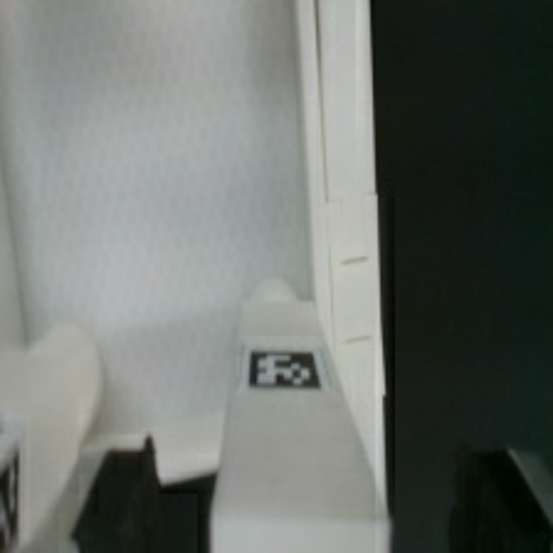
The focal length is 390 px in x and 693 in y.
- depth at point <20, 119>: 0.183 m
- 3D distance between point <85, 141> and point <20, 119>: 0.030 m
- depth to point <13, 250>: 0.188 m
